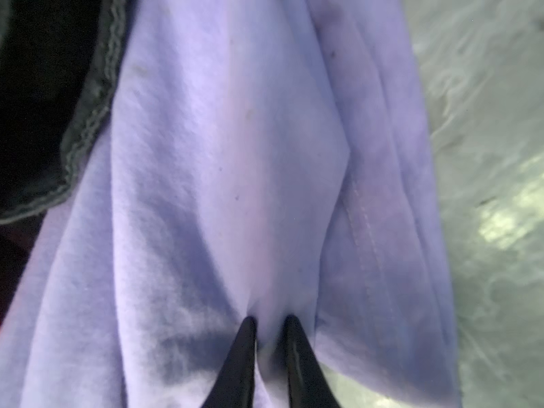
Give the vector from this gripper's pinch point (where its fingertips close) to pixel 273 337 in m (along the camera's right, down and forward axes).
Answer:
(0.002, -0.004, -0.014)

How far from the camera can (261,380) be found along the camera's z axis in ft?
0.281

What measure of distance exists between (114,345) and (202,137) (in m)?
0.080

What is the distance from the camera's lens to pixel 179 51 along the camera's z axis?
77 millimetres

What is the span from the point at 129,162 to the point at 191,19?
5.0 cm

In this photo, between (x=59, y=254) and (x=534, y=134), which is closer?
(x=534, y=134)

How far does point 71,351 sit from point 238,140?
0.093m

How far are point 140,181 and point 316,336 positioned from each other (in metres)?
0.082

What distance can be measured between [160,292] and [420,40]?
11.7 cm

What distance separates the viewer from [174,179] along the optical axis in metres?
0.083

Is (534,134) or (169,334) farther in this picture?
(169,334)

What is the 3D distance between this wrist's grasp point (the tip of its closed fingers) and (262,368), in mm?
14

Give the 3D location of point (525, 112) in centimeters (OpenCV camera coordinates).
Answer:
(6.7, -2.3, 6.0)

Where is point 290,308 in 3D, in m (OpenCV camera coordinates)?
(0.007, 0.035, 0.082)

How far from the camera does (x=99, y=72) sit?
0.076m

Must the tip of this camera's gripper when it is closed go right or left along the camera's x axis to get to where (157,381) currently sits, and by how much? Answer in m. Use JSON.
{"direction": "left", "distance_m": 0.041}

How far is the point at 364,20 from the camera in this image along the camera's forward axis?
0.071 meters

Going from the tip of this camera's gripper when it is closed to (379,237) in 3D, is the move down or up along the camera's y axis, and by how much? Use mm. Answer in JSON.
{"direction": "up", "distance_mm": 37}

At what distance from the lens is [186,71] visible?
0.257 ft

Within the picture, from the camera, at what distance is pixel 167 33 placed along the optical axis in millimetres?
76

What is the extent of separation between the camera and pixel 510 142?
6.3 centimetres

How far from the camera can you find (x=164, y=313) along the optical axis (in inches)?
3.37

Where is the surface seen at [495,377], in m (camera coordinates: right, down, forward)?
(0.070, 0.051, 0.074)

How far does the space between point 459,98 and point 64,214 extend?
14.2 cm
